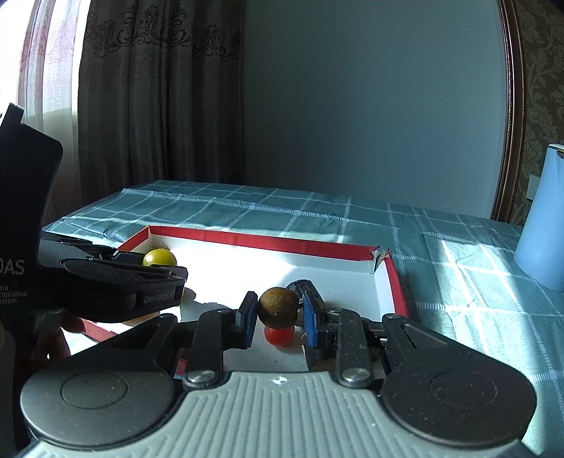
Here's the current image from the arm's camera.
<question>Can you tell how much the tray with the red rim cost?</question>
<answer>No, I can't tell its price from the photo.</answer>
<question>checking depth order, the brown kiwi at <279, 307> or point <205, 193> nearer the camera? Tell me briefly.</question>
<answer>The brown kiwi at <279, 307> sits closer.</answer>
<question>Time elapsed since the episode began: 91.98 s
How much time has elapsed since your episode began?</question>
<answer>91.98 s have elapsed since the episode began.</answer>
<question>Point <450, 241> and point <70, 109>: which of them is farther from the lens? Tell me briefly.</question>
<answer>Point <70, 109> is further.</answer>
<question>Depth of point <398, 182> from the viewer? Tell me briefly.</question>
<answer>1001 millimeters, roughly.</answer>
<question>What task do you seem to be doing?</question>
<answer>Picking up a round brown item</answer>
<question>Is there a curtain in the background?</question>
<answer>Yes, a dark one.</answer>
